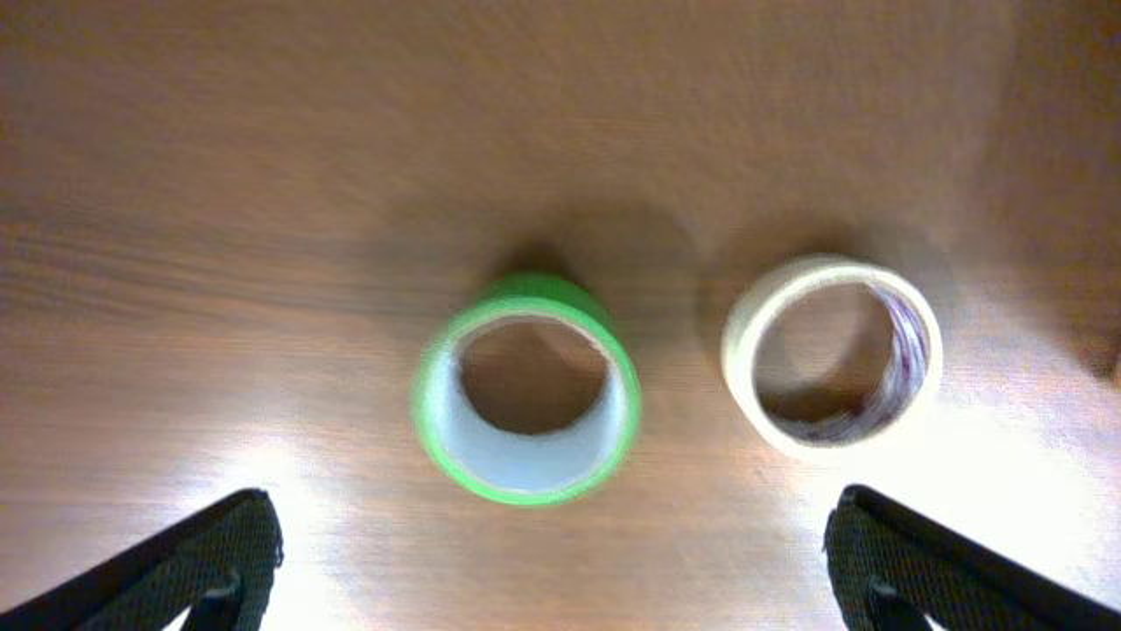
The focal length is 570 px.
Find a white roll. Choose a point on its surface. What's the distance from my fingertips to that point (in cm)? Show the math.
Where the fingertips would meet: at (555, 518), depth ≈ 9.5 cm
White roll: at (827, 439), depth ≈ 26.6 cm
Ahead = object depth - fingertip depth = 26.6 - 9.5 = 17.1 cm
Right of the fingertips ≈ 12.6 cm
Down from the fingertips ≈ 2.4 cm
Distance = √(ahead² + right² + down²) = √(17.1² + 12.6² + 2.4²) = 21.4 cm
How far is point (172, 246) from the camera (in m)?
0.263
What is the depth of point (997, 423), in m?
0.283
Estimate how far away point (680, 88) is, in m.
0.246
